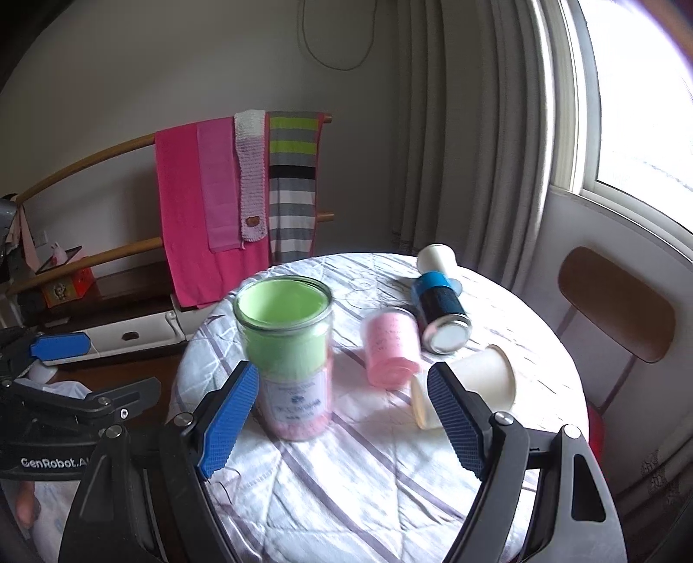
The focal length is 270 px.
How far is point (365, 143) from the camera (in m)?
1.307
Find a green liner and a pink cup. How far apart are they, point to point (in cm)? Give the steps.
Green liner: pixel (288, 360), depth: about 15.8 cm
Pink cup: pixel (390, 347), depth: about 25.1 cm
Gap in the image plane: about 8.0 cm
Depth gap = 25.1 - 15.8 = 9.3 cm
Total distance = sqrt(gap in the image plane^2 + depth gap^2) = sqrt(8.0^2 + 9.3^2) = 12.3 cm
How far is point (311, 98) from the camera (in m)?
1.105
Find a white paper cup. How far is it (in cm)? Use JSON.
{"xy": [488, 380], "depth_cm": 19.3}
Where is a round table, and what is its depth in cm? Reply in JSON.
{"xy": [381, 490], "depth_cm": 16.8}
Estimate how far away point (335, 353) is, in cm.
30.9
